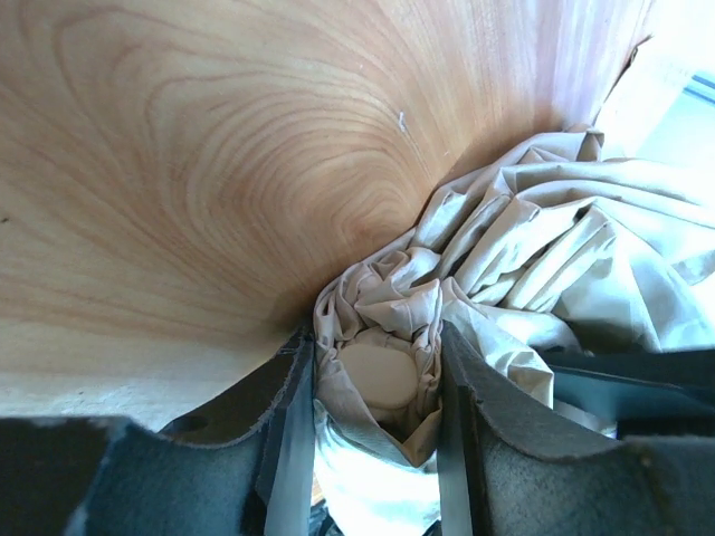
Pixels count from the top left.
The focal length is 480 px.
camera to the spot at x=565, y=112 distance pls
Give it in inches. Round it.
About 10 in.

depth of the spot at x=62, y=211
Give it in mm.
About 66 mm.

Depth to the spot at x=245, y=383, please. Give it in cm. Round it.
About 10 cm.

